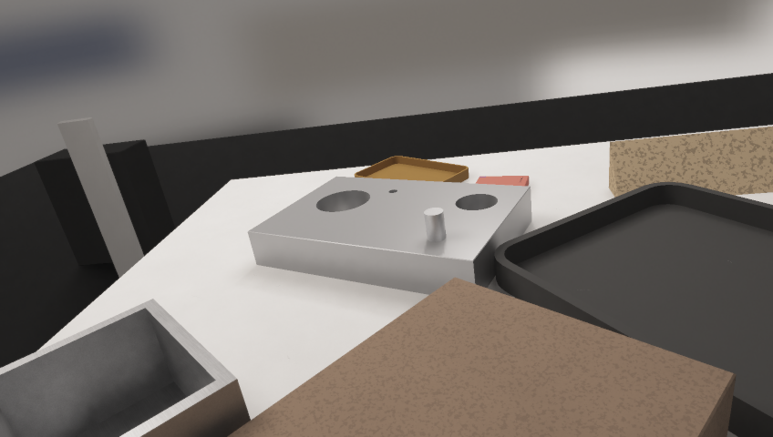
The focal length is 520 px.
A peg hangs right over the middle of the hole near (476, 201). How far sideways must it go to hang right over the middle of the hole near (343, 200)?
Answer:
0.124 m
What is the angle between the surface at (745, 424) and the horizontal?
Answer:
90°
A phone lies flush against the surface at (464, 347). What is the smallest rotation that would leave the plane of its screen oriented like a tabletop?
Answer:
0°
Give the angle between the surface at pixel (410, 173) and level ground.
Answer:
0°
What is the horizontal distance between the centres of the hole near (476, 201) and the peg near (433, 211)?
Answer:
0.068 m
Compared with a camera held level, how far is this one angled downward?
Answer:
23°
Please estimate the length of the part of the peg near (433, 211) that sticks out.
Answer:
0.021 m
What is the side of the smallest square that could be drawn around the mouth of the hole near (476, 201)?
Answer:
0.035 m
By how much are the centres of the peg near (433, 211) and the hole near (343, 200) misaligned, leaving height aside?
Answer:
0.128 m
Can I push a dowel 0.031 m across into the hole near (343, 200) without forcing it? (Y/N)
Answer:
Y
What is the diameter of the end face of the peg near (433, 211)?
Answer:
0.014 m
